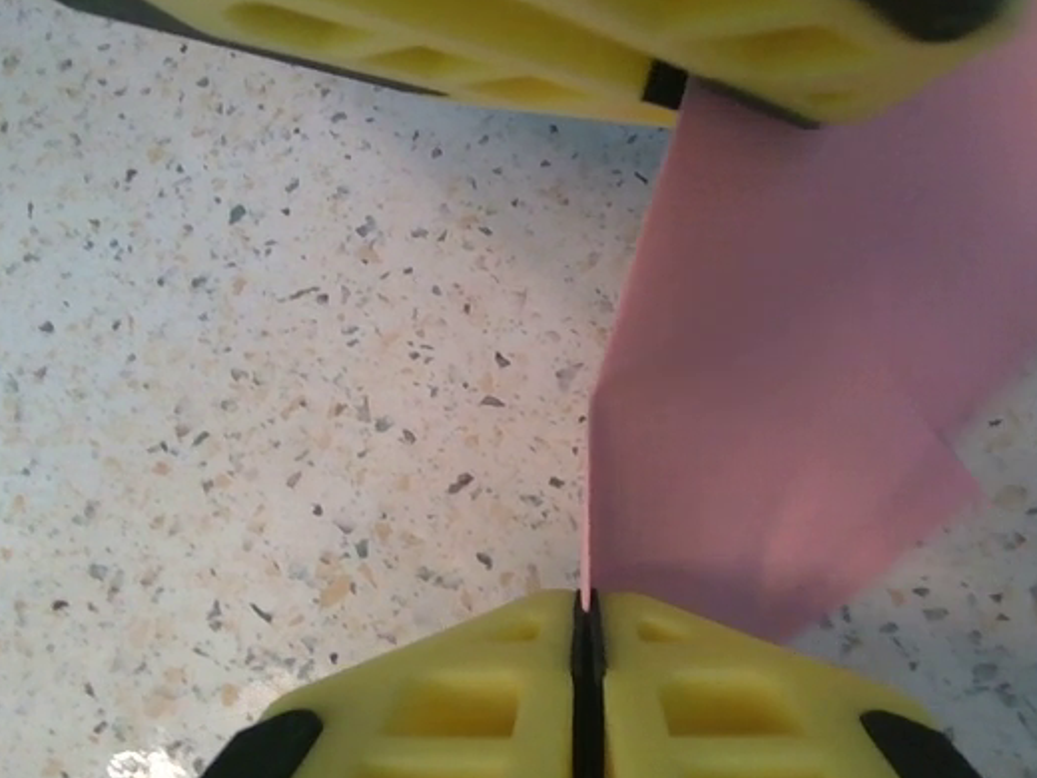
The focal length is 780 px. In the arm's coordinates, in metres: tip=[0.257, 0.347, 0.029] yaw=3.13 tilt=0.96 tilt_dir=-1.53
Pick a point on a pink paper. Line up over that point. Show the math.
Pink paper: at (836, 292)
Where the gripper would land: (597, 651)
Offset right in the image ≈ 0.040 m
Offset up in the image ≈ 0.054 m
Image right, in the arm's axes = (cos(yaw), sin(yaw)) = (cos(3.13), sin(3.13)) = (-1.000, 0.012)
Image up, in the arm's axes = (-sin(yaw), cos(yaw)) = (-0.012, -1.000)
Move = offset right × image right + offset up × image up = 0.040 × (-1.000, 0.012) + 0.054 × (-0.012, -1.000) = (-0.041, -0.054) m
Goal = tip + move = (0.257, 0.347) + (-0.041, -0.054) = (0.216, 0.293) m
Length of the move = √((-0.041)² + (-0.054)²) = 0.068 m
Lined up already (within 0.02 m)? 0.068 ≥ 0.02, so no
